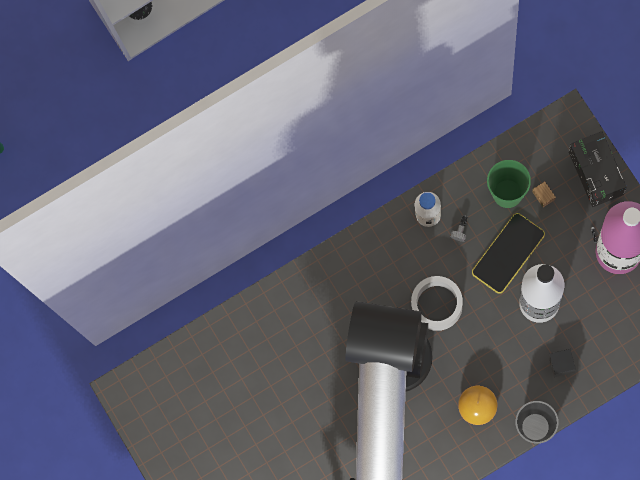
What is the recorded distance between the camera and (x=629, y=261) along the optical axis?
11.993 feet

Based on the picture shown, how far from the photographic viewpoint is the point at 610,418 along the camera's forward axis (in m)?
4.427

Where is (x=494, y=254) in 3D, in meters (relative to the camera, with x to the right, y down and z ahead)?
(0.331, 0.028, 3.788)

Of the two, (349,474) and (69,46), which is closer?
(349,474)

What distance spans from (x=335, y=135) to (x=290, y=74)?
0.537 metres

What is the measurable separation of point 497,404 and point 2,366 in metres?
1.333

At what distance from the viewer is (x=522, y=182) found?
12.402ft

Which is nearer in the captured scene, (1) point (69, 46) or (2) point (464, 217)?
(2) point (464, 217)

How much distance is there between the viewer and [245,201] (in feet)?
13.602

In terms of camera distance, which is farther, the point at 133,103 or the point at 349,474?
the point at 133,103

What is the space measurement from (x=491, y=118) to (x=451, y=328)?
0.940 meters

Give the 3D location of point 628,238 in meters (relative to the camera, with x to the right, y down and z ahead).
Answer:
(0.545, -0.003, 3.521)

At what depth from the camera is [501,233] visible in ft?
12.451

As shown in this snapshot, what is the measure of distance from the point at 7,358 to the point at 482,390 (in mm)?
1333

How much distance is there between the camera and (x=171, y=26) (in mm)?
4677

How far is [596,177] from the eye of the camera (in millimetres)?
3742

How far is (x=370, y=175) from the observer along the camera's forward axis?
454.1 cm

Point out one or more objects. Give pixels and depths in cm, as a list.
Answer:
- bottle [620,239]: 353.0 cm
